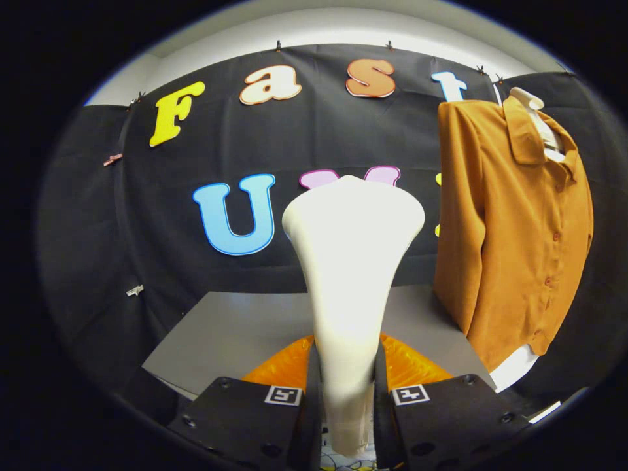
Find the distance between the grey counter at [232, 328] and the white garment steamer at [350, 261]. About 13.0 inches.
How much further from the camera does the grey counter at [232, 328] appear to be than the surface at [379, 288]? About 8.8 inches further away.
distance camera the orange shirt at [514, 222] 7.6 inches.
